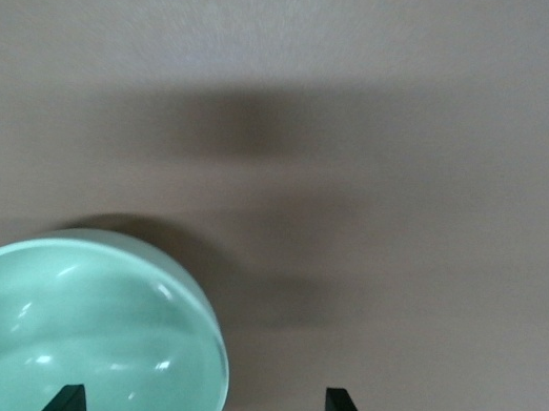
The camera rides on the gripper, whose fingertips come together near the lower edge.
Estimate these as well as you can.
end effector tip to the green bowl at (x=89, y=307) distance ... 9.6 cm.
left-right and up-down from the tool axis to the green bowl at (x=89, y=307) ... Left by 6.9 cm and up by 2.0 cm.
